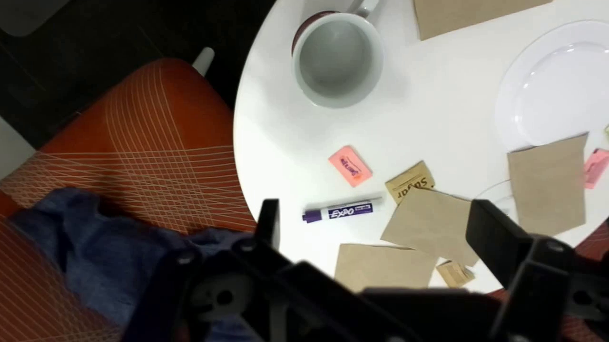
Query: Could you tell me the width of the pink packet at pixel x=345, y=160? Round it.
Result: 3 centimeters
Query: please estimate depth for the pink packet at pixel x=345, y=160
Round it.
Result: 48 centimeters
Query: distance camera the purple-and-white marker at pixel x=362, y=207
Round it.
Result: 51 centimeters
